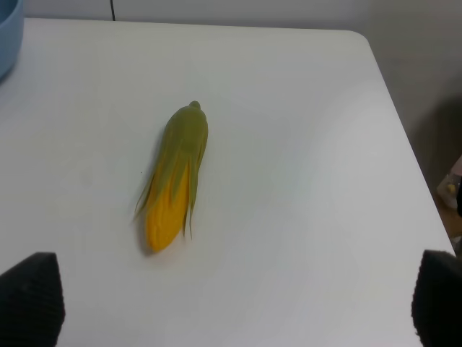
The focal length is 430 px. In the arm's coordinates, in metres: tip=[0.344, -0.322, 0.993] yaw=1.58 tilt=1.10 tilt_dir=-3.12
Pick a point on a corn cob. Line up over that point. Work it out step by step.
Corn cob: at (175, 181)
Going straight down, the gripper lands: below the image
Error right in the image ≈ -0.058 m
Error up in the image ≈ 0.213 m
Image right, in the arm's axes = (cos(yaw), sin(yaw)) = (cos(1.58), sin(1.58)) = (-0.009, 1.000)
Image up, in the arm's axes = (-sin(yaw), cos(yaw)) = (-1.000, -0.009)
Move = error right × image right + error up × image up = -0.058 × (-0.009, 1.000) + 0.213 × (-1.000, -0.009) = (-0.212, -0.060) m
Goal = tip + move = (0.344, -0.322) + (-0.212, -0.060) = (0.132, -0.382) m
Distance to move = √((-0.212)² + (-0.060)²) = 0.220 m
Lined up to begin with (within 0.02 m)? 0.220 ≥ 0.02, so no
